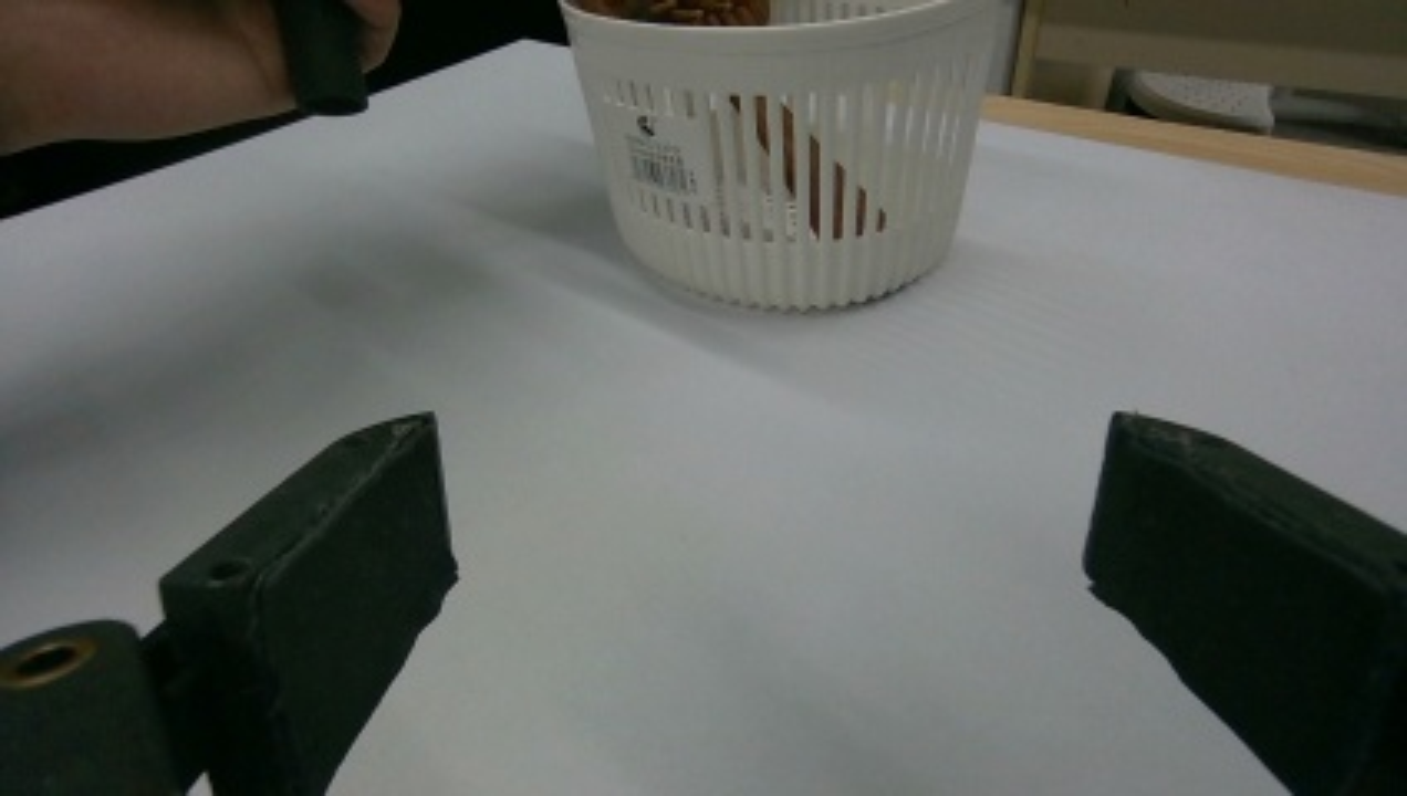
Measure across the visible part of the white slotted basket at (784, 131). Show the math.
Physical size ≈ 13.5 cm
Edge pixels: (598, 154), (970, 154)
Size in the image = 970 - 598 = 372 px
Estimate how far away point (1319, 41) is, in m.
1.068
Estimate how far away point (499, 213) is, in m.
0.362
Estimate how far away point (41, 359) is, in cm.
29.9
